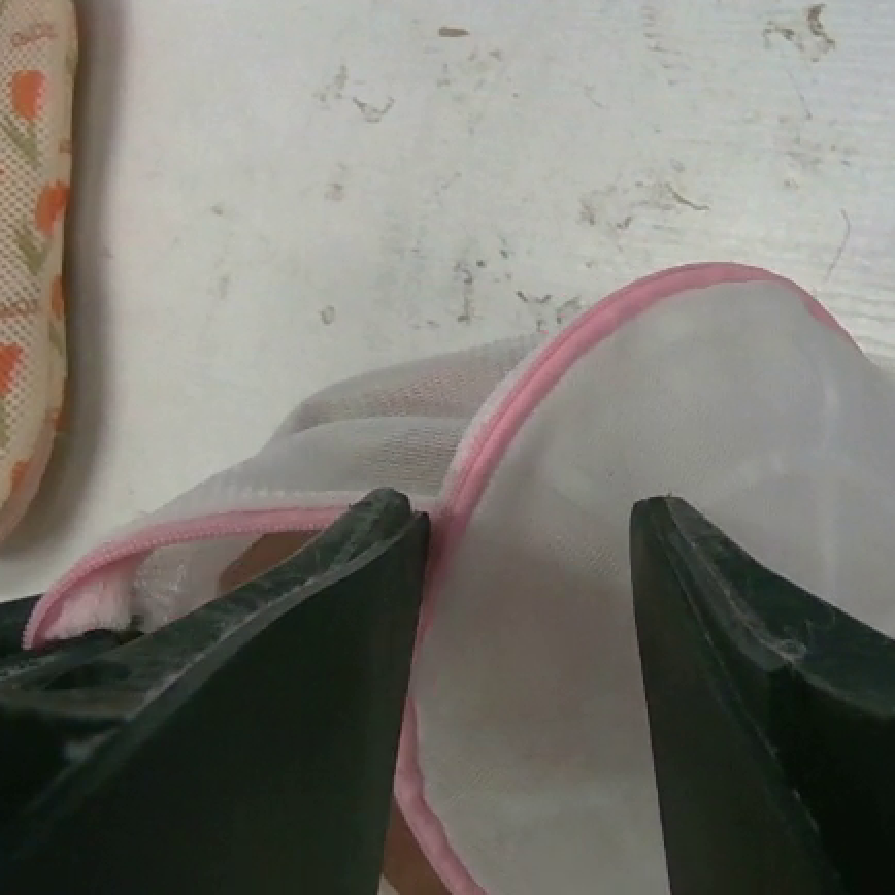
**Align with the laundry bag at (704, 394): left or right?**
right

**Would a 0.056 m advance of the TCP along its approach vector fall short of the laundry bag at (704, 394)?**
nope

